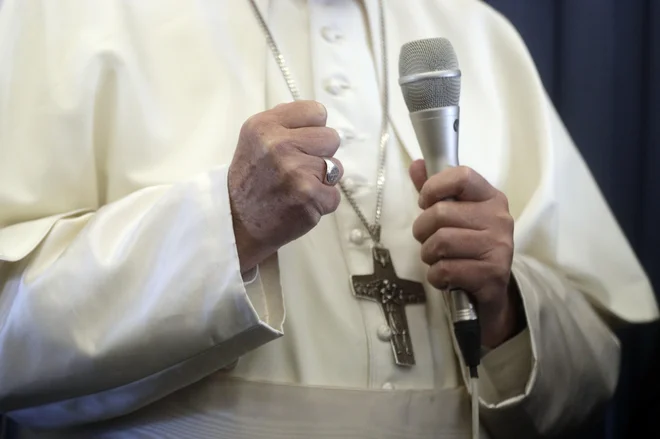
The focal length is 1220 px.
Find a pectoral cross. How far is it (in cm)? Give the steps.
Position in the image: (391, 301)
Opposite edges: (374, 246), (412, 365)
Span in pixels = √((412 − 374)² + (365 − 246)²) = 125 px
True span ≈ 9.4 cm
Distance = focal length × true span ÷ span in pixels = 1220 × 9.4 ÷ 125 = 91.7 cm
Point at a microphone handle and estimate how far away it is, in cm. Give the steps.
Position in the image: (438, 160)
Opposite edges: (434, 108), (462, 320)
Span in pixels = √((462 − 434)² + (320 − 108)²) = 214 px
True span ≈ 14.9 cm
Distance = focal length × true span ÷ span in pixels = 1220 × 14.9 ÷ 214 = 84.9 cm
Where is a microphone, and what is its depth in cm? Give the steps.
Position in the image: (438, 146)
Opposite edges: (423, 41), (474, 374)
Span in pixels = √((474 − 423)² + (374 − 41)²) = 337 px
True span ≈ 23.2 cm
Distance = focal length × true span ÷ span in pixels = 1220 × 23.2 ÷ 337 = 84.0 cm
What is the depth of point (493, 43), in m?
1.124
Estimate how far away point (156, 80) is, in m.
0.938
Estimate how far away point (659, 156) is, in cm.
125.3
